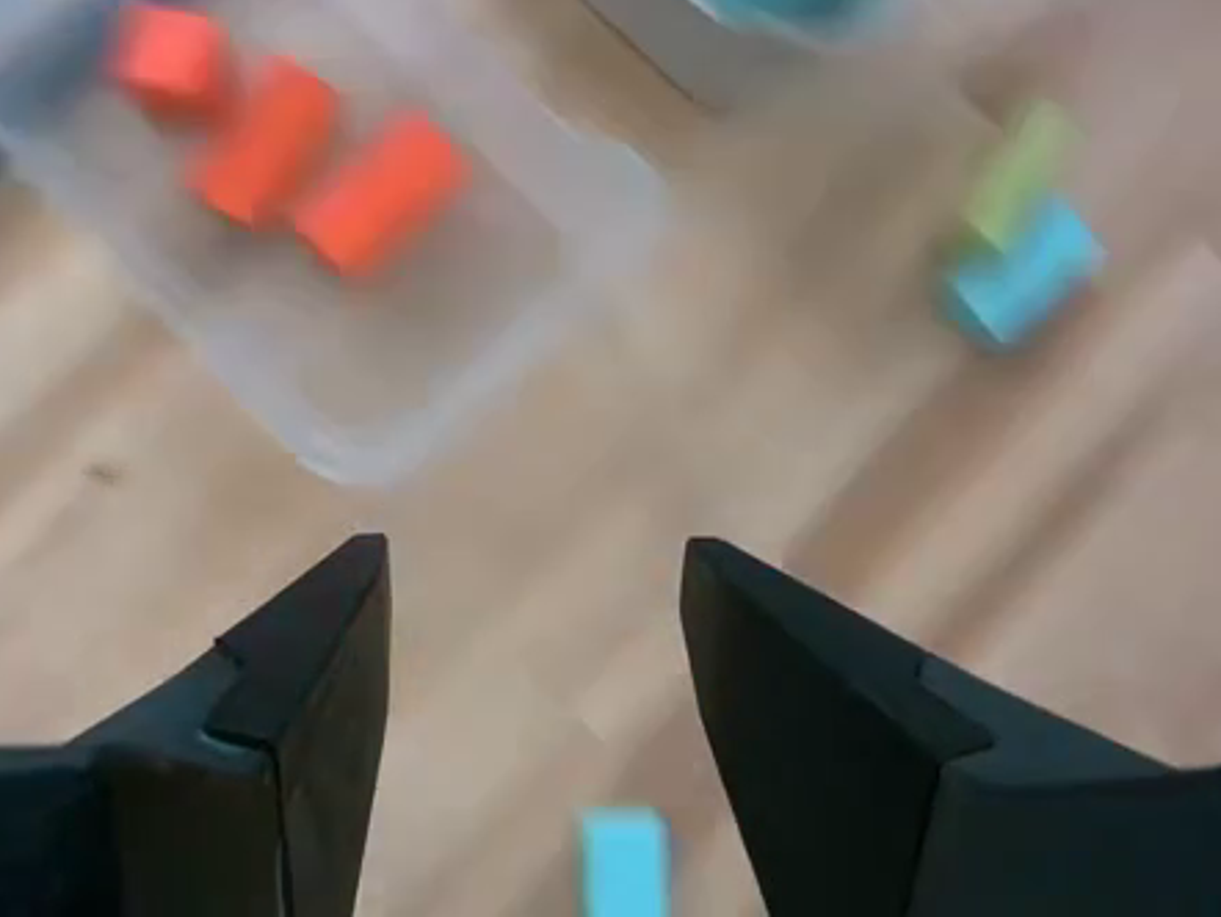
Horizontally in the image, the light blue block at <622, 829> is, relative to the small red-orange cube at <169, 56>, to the right.
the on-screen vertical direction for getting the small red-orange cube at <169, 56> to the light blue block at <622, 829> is down
